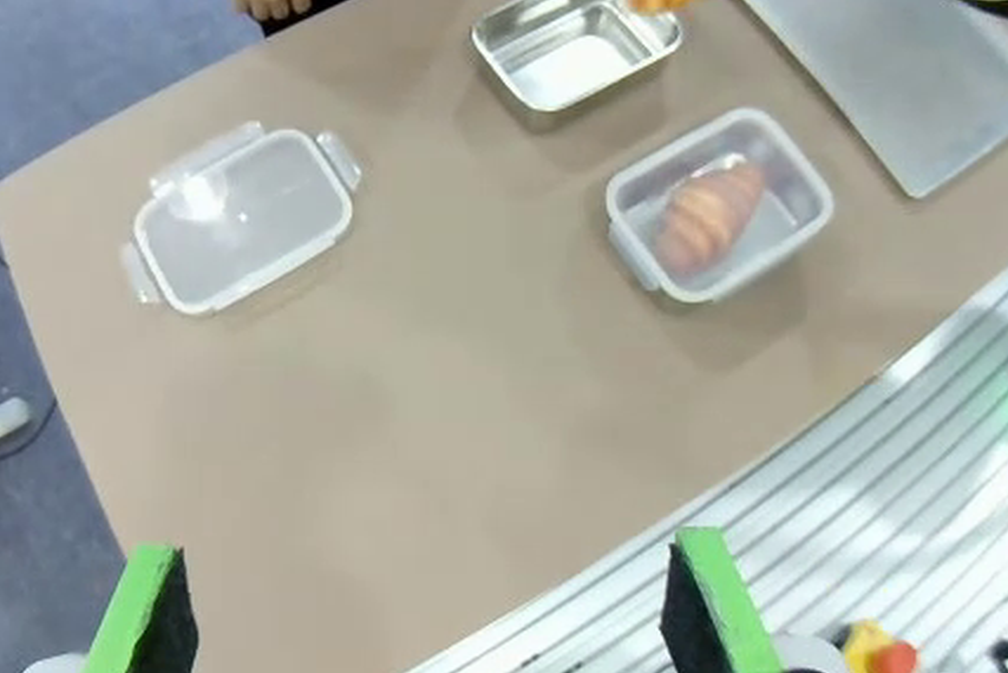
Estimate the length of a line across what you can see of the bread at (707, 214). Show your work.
True size ≈ 6.9 cm
Endpoints: (679, 186), (734, 241)
Apparent size = sqrt((734 - 679)^2 + (241 - 186)^2) = 78 px
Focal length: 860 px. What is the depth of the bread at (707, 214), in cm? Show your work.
Depth = focal length * true size / apparent size = 860 * 6.9 / 78 = 76.1 cm
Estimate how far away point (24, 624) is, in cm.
149.2
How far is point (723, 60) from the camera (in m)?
0.823
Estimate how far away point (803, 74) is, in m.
0.817
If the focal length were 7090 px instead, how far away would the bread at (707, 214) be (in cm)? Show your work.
Depth = focal length * true size / apparent size = 7090 * 6.9 / 78 = 627.2 cm
